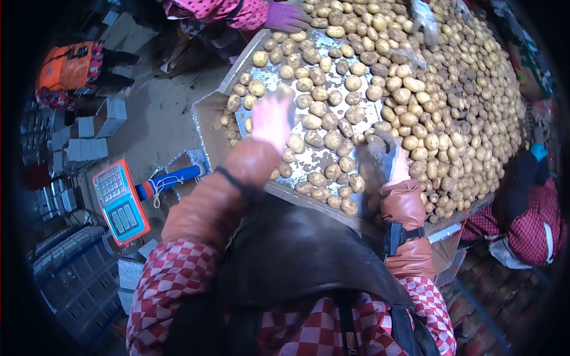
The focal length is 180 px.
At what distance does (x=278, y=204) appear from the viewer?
50.0cm

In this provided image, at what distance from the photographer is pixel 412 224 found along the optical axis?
0.316 meters

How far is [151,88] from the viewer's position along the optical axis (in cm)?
128.3

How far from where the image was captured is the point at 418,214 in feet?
1.022

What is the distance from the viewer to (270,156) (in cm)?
36.6

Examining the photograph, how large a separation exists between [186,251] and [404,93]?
584 millimetres

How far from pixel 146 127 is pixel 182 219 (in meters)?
1.901

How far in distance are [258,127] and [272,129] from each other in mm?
34

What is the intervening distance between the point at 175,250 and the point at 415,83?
64.7cm

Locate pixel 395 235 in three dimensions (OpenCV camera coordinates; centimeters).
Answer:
(19.5, 11.3, 31.1)

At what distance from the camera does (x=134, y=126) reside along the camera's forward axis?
4.599ft

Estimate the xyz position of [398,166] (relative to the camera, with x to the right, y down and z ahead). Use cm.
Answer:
(22.1, -2.5, 35.4)

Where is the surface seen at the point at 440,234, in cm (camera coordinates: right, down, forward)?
(56.7, 22.3, 53.3)

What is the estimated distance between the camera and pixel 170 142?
4.557 feet

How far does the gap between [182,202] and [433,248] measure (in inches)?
43.06

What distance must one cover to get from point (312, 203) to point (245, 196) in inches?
8.76

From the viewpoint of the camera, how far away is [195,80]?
3.995 feet

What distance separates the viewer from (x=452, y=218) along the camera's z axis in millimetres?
513
